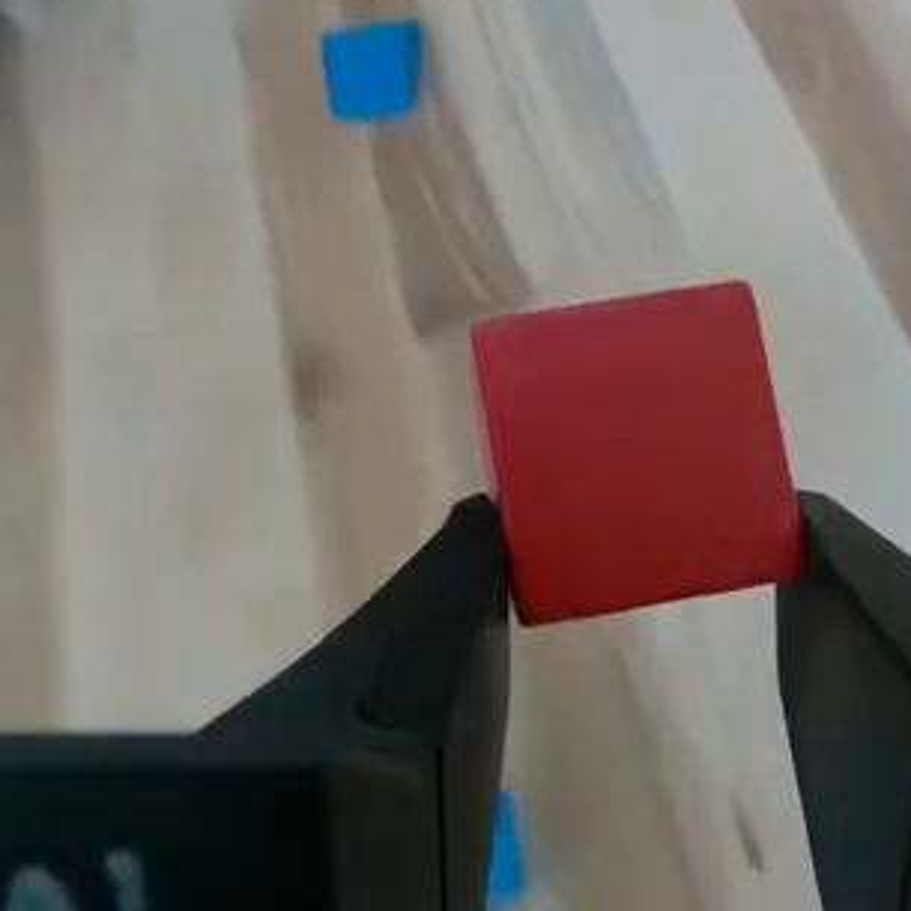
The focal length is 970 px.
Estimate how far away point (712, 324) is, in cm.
9.7
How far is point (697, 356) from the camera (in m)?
0.10
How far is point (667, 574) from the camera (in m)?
0.09
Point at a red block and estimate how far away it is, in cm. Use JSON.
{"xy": [628, 416], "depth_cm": 9.6}
